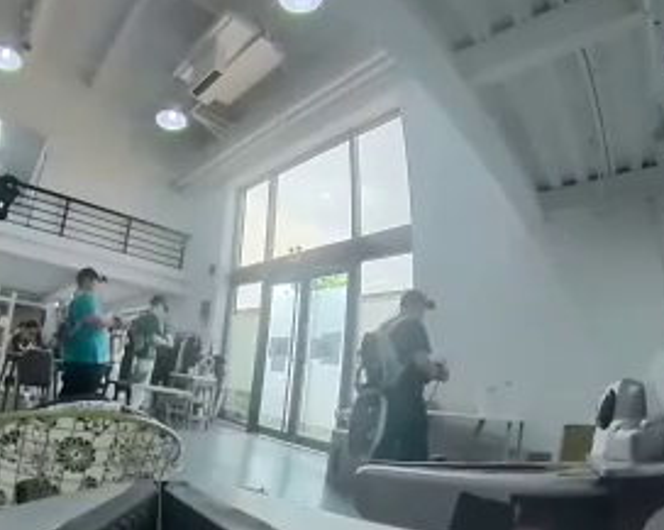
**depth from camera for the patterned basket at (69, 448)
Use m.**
0.453 m

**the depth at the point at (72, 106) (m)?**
4.759 m

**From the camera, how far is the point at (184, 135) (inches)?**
254.1 in

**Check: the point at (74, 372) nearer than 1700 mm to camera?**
No

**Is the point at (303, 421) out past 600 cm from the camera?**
No

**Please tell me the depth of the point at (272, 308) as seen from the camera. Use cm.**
563.7 cm

